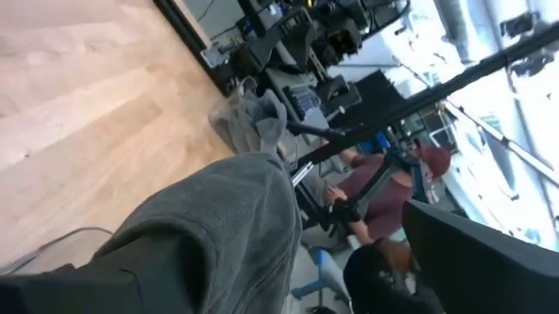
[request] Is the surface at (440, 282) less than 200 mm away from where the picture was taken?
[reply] Yes.
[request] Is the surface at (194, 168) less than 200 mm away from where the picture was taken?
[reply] No.
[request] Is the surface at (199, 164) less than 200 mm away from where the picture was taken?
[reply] No.
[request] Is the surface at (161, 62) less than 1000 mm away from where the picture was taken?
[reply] Yes.
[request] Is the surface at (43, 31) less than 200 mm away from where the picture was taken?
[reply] No.
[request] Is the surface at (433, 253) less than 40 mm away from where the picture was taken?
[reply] No.
